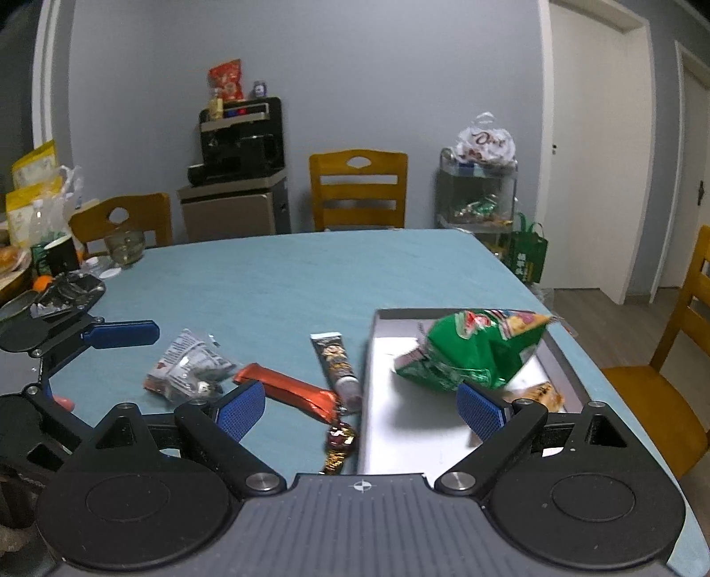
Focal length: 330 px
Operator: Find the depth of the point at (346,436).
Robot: 9.9 inches
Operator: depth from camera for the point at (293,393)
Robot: 11.7 inches
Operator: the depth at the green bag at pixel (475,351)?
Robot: 10.1 inches
